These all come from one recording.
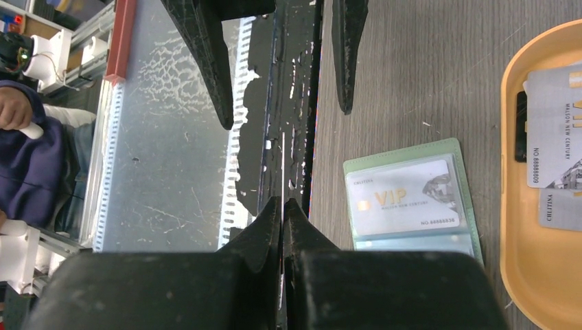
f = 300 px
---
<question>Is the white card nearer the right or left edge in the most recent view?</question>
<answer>Right</answer>
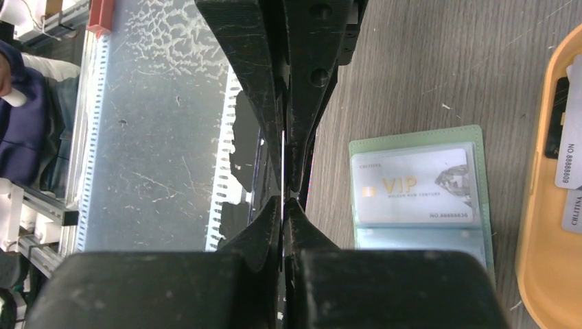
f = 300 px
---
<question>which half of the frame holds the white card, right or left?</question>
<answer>Right</answer>
